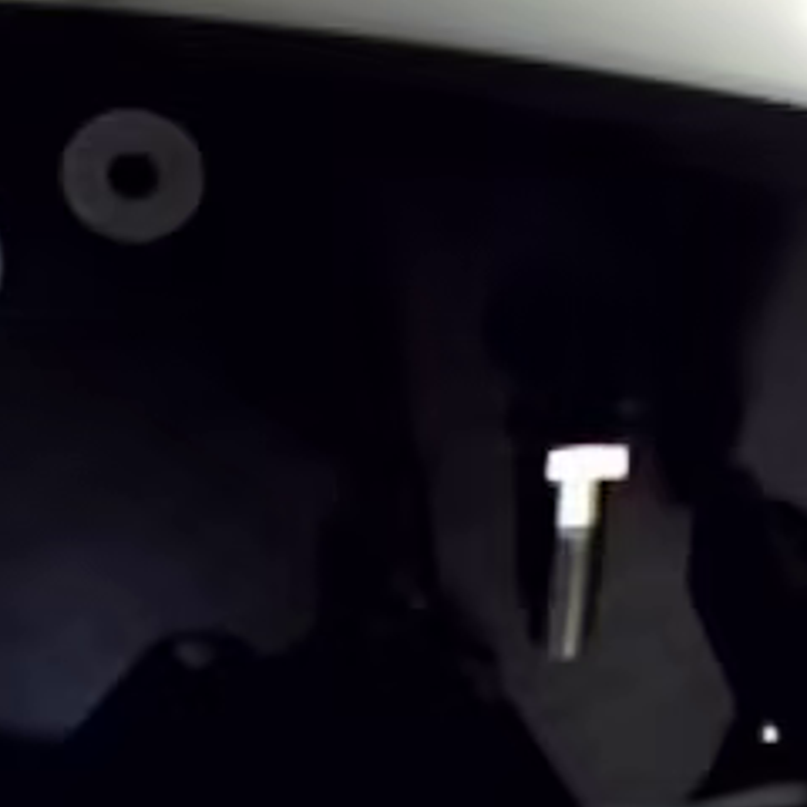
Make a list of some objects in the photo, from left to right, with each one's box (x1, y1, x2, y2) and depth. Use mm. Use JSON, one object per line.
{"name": "metal washer", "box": [61, 108, 205, 245], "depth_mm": 155}
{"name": "silver bolt", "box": [545, 444, 629, 662], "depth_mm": 167}

